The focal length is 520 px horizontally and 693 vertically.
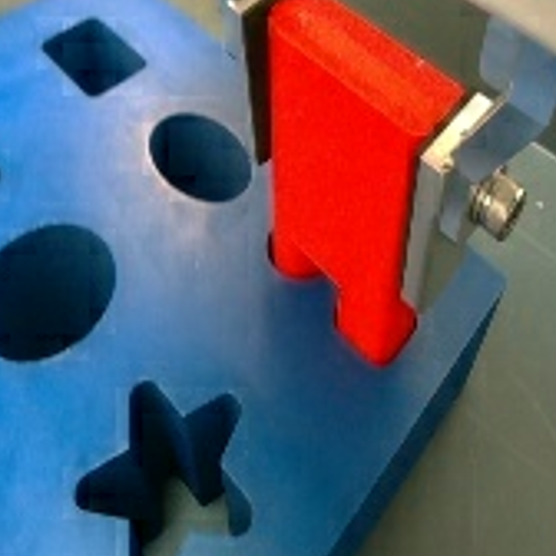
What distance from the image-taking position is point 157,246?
181mm

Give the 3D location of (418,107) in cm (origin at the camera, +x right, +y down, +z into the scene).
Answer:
(3.0, -2.8, 11.1)

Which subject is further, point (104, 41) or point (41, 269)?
point (104, 41)

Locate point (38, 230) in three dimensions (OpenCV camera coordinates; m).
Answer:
(-0.083, -0.012, 0.185)

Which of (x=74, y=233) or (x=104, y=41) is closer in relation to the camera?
(x=74, y=233)

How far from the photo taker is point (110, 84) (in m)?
0.266

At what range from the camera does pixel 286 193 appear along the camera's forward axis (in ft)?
0.493

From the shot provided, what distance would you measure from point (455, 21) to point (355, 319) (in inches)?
8.16

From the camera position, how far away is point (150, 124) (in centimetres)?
21.3

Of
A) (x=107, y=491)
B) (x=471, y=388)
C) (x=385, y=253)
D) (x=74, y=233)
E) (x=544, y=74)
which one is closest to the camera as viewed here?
(x=544, y=74)

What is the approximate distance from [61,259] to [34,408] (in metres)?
0.056

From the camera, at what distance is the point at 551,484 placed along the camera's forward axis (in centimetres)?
19.2

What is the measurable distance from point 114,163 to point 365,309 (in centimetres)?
11.1

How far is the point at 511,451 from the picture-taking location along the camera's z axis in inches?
7.84

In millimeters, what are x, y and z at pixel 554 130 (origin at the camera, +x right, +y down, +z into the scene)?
(155, -62, 280)

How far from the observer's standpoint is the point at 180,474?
18.7 centimetres

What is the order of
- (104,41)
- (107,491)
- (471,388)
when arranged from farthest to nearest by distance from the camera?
(104,41) → (471,388) → (107,491)

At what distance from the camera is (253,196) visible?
7.64 inches

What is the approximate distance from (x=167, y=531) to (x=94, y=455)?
0.051m

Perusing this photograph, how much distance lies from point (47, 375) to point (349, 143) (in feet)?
0.332

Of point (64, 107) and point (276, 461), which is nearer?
point (276, 461)

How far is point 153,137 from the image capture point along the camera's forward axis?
0.213m

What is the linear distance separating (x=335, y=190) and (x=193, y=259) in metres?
0.064
